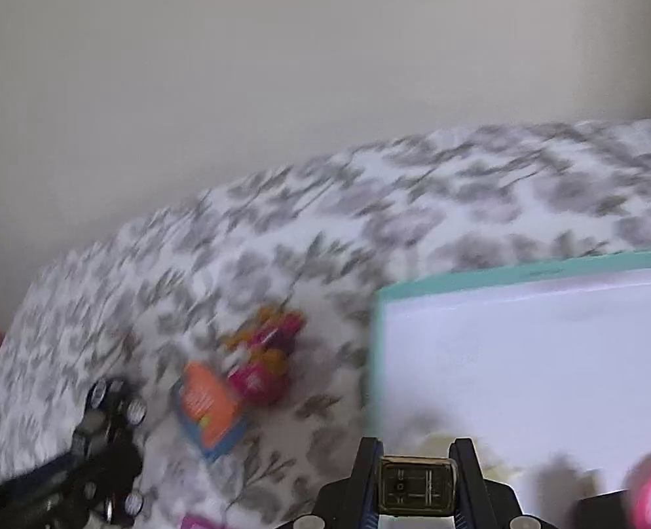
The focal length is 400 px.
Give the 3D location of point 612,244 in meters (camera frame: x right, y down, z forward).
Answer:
(0.215, -0.025, 0.254)

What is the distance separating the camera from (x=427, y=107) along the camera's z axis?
1.416 ft

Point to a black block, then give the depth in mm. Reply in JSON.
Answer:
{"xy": [604, 521], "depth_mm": 119}

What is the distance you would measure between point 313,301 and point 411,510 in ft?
0.796

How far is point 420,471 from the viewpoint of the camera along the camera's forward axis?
0.097m

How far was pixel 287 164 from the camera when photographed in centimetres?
51.0

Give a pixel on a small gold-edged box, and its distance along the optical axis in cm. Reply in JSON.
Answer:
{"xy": [416, 488], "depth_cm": 9.6}

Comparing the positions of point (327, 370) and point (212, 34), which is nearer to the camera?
point (327, 370)

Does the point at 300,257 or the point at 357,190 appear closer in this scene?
the point at 300,257

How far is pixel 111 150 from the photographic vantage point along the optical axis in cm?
56.0

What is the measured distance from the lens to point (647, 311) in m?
0.206

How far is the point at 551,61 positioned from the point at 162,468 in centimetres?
55.0

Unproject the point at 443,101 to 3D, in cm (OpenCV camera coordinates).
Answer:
(12.3, -19.2, 42.4)

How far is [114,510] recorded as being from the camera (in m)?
0.138

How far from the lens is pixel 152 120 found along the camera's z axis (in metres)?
0.513

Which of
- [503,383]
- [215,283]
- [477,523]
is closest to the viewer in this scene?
[477,523]

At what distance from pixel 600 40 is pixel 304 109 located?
347mm

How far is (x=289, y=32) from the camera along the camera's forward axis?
0.404m

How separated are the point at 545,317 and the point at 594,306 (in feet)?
0.119
